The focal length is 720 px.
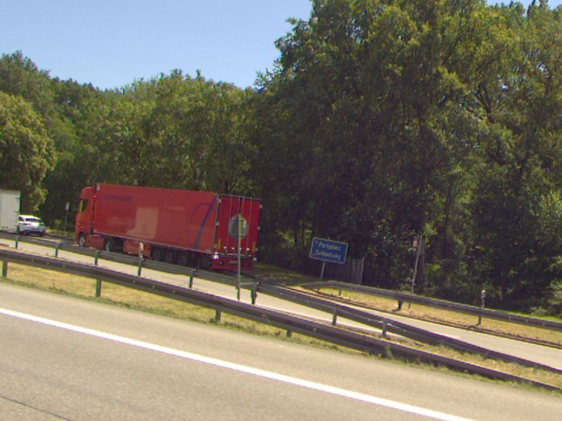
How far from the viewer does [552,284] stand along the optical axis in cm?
3357

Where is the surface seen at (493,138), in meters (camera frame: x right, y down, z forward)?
(11.03, -3.64, 36.58)

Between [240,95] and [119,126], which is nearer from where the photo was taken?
[240,95]

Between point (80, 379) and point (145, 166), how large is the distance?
175ft

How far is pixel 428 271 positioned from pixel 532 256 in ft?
44.0

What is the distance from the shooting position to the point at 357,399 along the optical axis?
8.34 meters

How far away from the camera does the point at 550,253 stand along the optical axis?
121ft

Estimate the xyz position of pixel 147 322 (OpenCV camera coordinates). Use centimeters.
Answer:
(-251, 210, 1448)

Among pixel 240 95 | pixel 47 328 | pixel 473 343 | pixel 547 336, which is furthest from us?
pixel 240 95

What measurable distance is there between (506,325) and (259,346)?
15241mm

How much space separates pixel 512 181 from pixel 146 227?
20845 mm

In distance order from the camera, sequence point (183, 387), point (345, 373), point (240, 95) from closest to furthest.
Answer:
point (183, 387) < point (345, 373) < point (240, 95)

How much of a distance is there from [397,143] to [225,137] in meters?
13.4

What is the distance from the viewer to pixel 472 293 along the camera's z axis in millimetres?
39898

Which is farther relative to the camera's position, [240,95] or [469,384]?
[240,95]

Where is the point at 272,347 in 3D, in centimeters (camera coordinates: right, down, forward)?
(-11, 229, 1250)

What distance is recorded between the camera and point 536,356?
17714mm

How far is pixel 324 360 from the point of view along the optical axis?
11.6 m

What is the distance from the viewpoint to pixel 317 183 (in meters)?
53.4

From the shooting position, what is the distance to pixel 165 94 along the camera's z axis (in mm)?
56444

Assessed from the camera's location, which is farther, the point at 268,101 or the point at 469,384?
the point at 268,101

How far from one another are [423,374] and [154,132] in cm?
4837

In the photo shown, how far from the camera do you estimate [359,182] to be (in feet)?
154
